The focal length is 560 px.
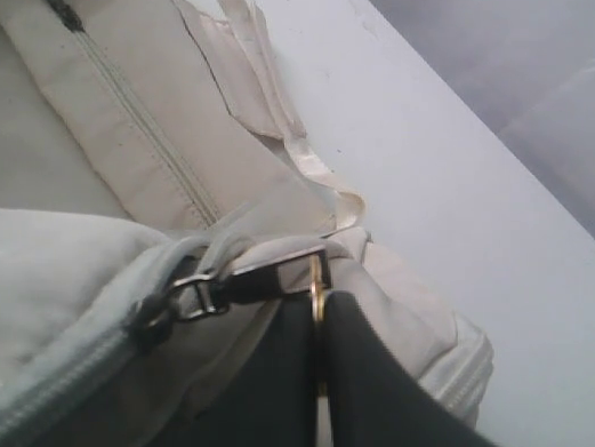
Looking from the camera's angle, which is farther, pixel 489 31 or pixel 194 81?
pixel 489 31

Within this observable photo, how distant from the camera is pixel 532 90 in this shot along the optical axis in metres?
0.59

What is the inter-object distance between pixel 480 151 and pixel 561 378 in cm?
22.8

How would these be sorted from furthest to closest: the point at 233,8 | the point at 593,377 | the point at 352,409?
the point at 593,377 > the point at 233,8 > the point at 352,409

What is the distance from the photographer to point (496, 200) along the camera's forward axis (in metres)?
0.54

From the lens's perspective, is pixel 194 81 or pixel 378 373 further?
pixel 194 81

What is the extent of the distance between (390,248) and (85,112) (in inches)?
9.50

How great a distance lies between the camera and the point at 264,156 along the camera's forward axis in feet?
1.10

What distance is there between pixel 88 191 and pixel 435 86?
0.41 m

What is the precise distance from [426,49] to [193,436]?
2.071 ft

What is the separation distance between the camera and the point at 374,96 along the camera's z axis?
51.9 cm

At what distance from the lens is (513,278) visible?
1.633 ft

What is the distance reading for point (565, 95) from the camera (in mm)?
577

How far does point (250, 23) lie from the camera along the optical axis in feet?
1.34

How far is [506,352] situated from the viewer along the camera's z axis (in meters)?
0.45

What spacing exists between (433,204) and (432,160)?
0.05m

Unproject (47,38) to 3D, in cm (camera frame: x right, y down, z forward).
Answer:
(-13.2, -9.8, 29.8)

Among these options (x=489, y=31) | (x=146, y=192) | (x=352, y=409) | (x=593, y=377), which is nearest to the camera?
(x=352, y=409)

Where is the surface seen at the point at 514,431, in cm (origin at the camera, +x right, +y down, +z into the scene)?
(15.5, 14.7, 41.1)

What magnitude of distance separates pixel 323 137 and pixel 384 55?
16.4 cm

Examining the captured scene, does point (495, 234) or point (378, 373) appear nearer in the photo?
point (378, 373)

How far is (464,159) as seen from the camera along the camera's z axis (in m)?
0.55

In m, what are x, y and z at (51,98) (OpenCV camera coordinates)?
(-0.128, -0.065, 0.296)
